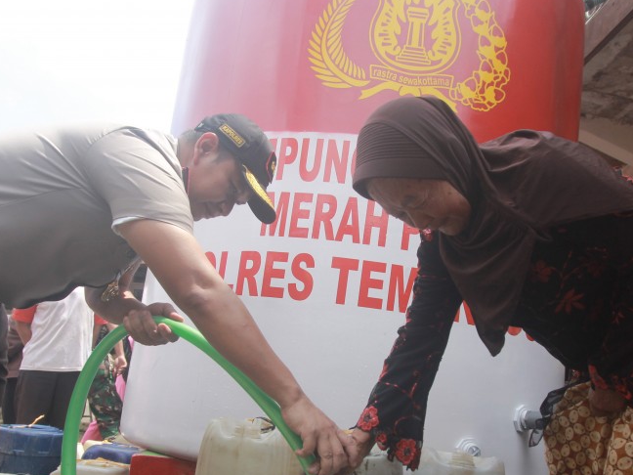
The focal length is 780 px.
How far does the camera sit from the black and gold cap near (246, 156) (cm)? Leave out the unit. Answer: 156
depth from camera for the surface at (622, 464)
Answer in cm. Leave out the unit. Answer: 127
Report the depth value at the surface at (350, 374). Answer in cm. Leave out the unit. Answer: 189
